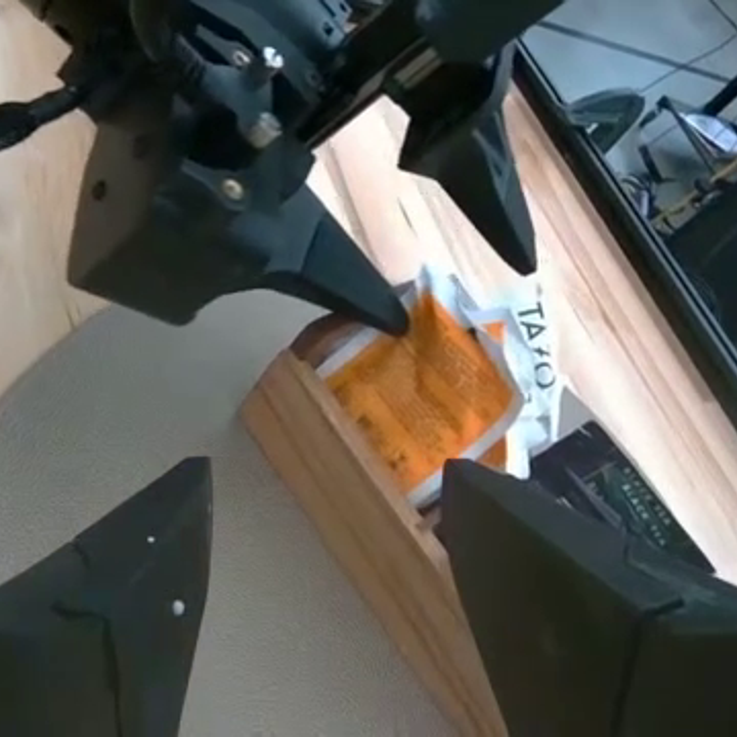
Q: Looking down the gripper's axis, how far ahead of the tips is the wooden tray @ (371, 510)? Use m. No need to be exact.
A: Around 0.12 m.
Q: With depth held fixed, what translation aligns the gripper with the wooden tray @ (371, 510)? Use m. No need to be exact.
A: 0.03 m to the right; 0.08 m down.
